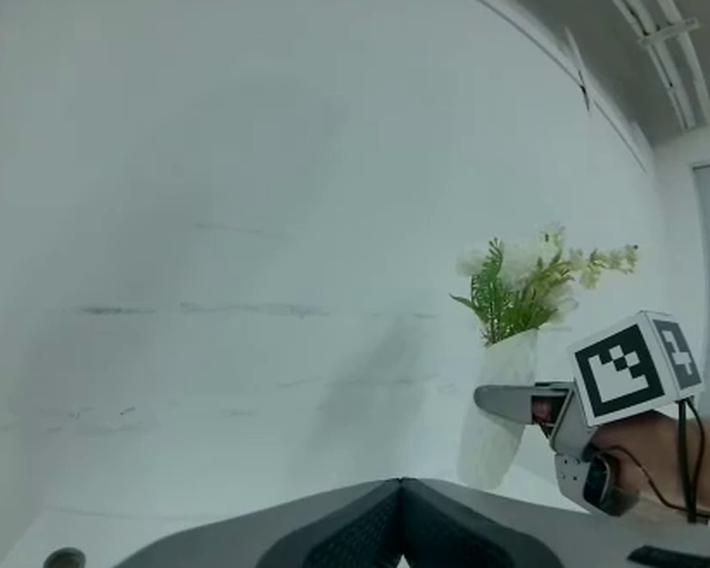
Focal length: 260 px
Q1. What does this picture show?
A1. A hand wearing a grey gripper-like device with a black-and-white marker cube holds a pale vase of white flowers and greenery in front of a scuffed white wall.

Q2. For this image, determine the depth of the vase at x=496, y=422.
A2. about 22.9 centimeters

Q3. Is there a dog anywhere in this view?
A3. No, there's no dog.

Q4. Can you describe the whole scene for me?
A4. A mostly bare white wall with dark scuff marks fills the view, with pipes or rails near the ceiling at the upper right. On the right, a hand with a grey device and a patterned marker cube is at a pale vase filled with white flowers and green leaves. The dark and grey jaws of the camera's own gripper show along the bottom edge.

